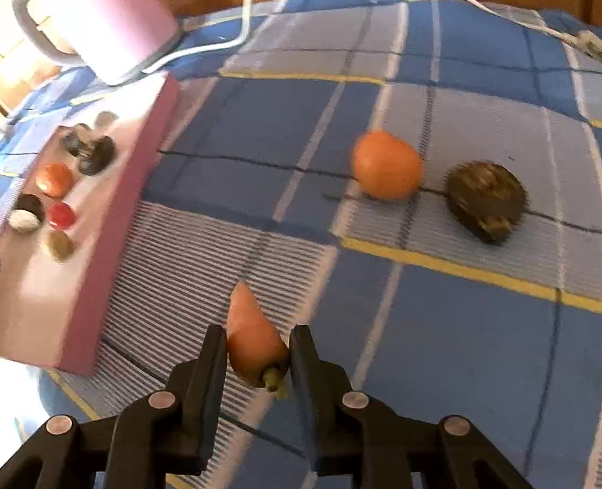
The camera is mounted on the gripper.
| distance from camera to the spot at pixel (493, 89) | 21.8 cm |
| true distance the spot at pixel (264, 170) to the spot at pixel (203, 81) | 16.4 cm |
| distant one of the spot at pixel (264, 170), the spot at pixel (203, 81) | The spot at pixel (203, 81) |
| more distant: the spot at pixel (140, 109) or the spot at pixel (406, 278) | The spot at pixel (140, 109) |
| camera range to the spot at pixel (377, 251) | 17.7 cm |
